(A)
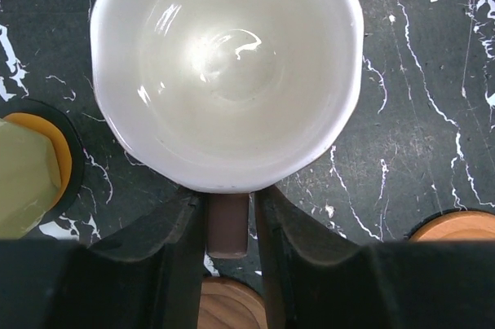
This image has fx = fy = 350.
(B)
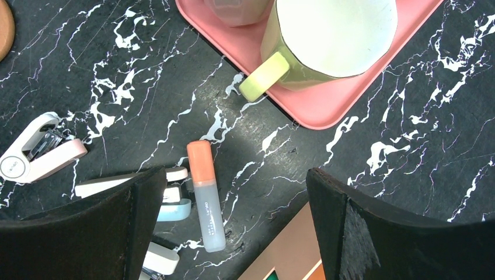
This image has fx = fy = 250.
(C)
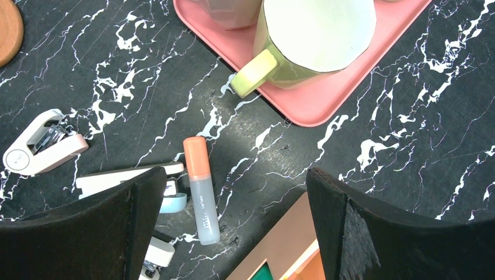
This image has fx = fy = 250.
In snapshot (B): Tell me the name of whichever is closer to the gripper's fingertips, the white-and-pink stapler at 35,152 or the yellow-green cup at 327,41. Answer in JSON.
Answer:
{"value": "yellow-green cup"}
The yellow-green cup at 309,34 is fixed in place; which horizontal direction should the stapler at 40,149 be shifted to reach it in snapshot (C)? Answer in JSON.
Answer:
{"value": "right"}
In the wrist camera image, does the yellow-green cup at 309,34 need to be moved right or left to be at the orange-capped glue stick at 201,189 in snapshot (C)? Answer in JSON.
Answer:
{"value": "left"}
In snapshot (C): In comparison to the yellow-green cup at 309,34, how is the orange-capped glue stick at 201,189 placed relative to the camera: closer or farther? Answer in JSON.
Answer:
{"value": "farther"}
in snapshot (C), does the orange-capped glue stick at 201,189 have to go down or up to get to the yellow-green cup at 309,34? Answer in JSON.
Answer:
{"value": "up"}
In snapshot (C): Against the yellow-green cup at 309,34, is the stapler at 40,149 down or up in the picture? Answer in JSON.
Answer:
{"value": "down"}
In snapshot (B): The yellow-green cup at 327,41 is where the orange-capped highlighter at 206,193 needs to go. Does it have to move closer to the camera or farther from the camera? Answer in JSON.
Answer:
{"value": "closer"}
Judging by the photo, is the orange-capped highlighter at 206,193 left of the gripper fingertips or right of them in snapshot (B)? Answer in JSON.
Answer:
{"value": "left"}
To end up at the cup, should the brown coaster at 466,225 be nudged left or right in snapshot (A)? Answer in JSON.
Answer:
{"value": "left"}
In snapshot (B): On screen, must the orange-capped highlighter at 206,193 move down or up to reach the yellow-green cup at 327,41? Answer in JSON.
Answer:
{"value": "up"}
